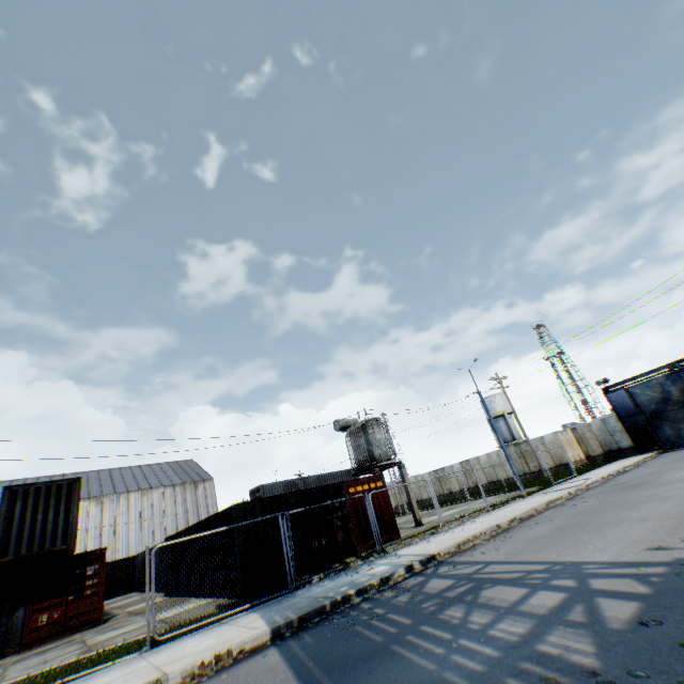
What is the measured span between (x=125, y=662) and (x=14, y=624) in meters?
11.0

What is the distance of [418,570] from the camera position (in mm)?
9680

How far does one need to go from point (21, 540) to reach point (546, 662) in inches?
735

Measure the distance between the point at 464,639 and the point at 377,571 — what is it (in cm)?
587

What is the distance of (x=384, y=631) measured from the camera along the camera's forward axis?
5.82 metres

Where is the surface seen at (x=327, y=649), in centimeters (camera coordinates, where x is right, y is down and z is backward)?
(-24, 513, -571)

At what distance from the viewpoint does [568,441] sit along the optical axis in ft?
106

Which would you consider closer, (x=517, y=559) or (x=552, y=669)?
(x=552, y=669)

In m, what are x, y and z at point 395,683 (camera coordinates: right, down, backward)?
(0.64, 4.07, -4.07)

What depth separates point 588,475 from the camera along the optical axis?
22984 mm

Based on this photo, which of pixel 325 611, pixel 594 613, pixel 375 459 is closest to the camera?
pixel 594 613

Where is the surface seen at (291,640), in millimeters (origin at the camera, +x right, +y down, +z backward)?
(-985, 5797, -6637)

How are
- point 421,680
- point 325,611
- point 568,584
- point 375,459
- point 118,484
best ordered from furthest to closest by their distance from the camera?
point 118,484, point 375,459, point 325,611, point 568,584, point 421,680

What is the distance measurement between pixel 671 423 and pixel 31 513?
42.3 meters

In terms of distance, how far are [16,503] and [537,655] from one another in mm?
19009

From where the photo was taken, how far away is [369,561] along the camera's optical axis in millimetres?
12086

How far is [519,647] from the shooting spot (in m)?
4.12

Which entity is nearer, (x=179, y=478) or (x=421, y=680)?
(x=421, y=680)

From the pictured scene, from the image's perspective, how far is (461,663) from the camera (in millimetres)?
4125

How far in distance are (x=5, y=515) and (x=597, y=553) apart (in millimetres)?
20118

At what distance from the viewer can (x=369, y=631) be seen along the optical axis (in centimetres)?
601

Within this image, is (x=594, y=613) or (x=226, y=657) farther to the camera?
(x=226, y=657)

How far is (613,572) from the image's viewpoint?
5637 millimetres
